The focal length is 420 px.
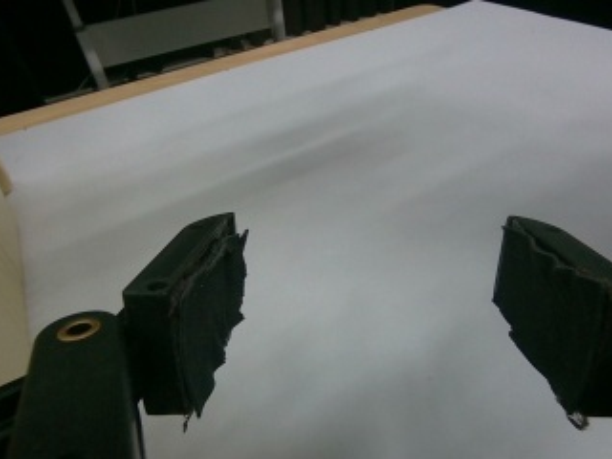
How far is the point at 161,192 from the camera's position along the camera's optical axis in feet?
0.979

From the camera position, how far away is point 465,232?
241 millimetres

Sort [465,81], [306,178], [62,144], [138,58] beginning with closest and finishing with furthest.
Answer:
[306,178] < [62,144] < [465,81] < [138,58]

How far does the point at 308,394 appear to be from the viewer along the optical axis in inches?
6.98

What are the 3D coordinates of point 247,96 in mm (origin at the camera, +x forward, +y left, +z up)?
(405, 55, 129)

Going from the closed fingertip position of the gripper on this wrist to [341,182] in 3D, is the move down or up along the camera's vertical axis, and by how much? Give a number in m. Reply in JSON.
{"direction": "up", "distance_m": 0.040}

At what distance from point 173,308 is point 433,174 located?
24.8 centimetres

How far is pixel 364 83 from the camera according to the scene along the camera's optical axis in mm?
407

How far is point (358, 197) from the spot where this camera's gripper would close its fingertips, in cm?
16.5

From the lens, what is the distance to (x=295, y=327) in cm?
20.3

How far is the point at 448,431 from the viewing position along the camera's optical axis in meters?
0.160

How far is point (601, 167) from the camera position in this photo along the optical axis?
0.276 m

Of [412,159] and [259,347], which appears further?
[412,159]

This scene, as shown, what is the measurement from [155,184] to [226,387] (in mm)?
176

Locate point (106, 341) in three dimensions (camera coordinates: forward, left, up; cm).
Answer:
(6.6, 3.1, -1.7)

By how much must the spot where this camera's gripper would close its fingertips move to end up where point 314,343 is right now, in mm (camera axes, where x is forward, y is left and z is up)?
(83, 12, -46)

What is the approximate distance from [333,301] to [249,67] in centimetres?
33.7

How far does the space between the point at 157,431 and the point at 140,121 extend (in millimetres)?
292

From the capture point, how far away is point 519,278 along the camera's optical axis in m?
0.089

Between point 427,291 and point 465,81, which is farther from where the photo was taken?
point 465,81

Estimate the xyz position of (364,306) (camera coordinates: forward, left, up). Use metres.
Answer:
(0.209, -0.030, -0.039)

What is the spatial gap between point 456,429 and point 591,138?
261 mm

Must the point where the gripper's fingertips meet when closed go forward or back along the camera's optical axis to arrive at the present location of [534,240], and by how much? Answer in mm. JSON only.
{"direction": "back", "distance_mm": 28}

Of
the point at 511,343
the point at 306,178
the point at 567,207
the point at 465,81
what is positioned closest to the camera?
the point at 511,343

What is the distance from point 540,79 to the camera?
38.6cm

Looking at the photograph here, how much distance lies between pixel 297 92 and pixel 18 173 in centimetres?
24.3
